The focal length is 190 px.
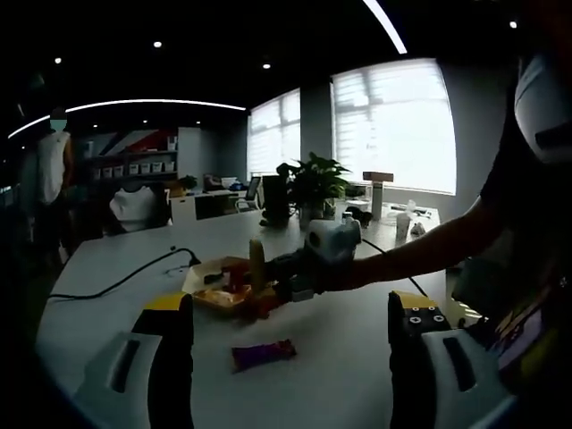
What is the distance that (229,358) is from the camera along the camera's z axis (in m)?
0.196

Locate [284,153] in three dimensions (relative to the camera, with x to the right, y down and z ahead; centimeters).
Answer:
(-11.6, -108.2, 330.8)

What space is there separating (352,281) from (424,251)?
133 millimetres

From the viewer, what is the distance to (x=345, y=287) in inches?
11.73

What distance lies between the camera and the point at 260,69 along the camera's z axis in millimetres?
2474

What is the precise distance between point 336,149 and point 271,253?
231.5 cm

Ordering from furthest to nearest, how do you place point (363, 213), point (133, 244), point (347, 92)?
point (347, 92), point (363, 213), point (133, 244)

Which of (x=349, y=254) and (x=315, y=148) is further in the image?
(x=315, y=148)

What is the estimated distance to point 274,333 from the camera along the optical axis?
25.8 cm

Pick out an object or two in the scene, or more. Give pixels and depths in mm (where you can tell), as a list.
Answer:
- black cable (118, 283)
- white table (357, 375)
- potted plant (313, 183): 885 mm
- purple wrapped snack (264, 354): 199 mm
- tray (214, 295): 310 mm

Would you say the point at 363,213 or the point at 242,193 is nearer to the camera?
the point at 363,213

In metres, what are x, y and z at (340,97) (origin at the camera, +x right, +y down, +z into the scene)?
(0.721, -1.689, 2.327)

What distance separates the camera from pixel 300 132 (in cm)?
290.1

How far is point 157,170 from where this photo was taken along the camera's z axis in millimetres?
3635

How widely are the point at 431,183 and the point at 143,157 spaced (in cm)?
565.6

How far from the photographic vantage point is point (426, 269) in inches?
9.64

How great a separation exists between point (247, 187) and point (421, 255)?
11.324 ft

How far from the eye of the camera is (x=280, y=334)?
257 mm
